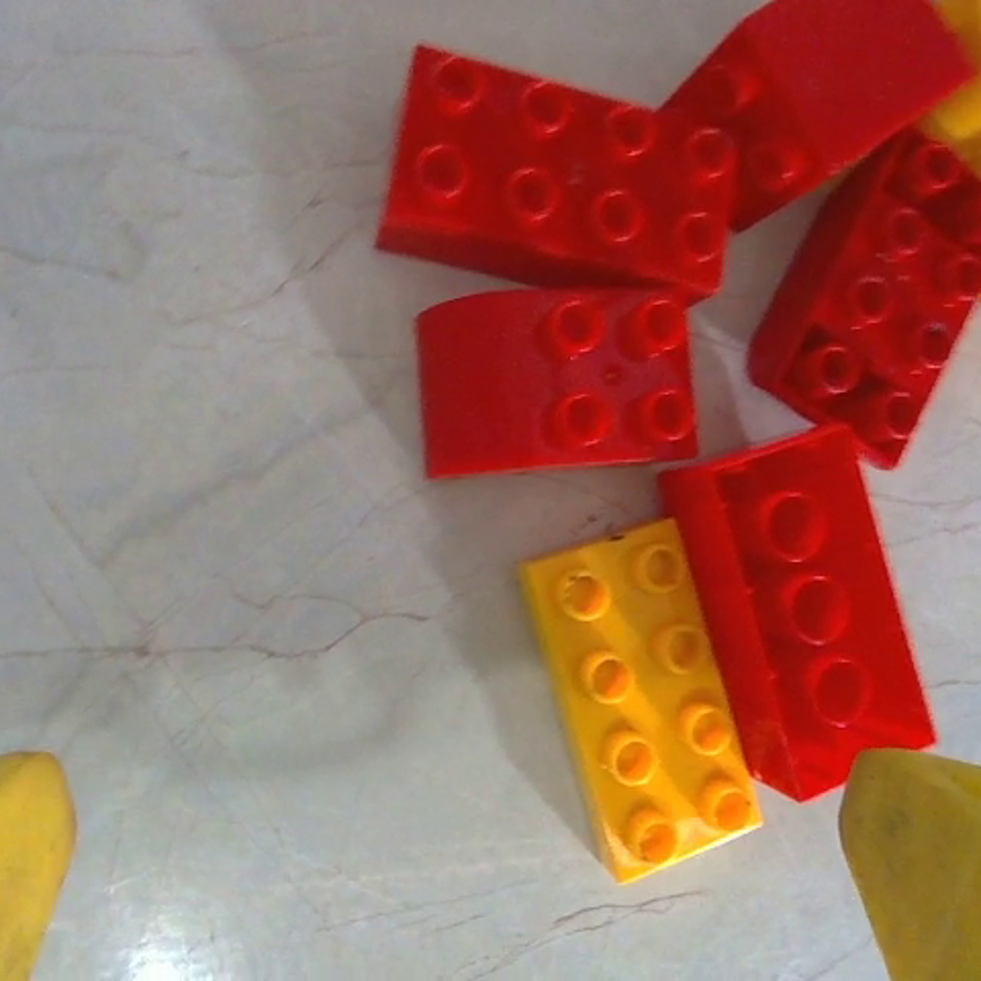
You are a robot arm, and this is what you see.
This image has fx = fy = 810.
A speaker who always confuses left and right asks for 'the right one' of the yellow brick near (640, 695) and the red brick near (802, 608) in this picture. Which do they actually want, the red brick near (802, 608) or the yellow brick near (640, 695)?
the yellow brick
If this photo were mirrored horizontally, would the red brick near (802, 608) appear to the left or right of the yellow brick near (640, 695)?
left
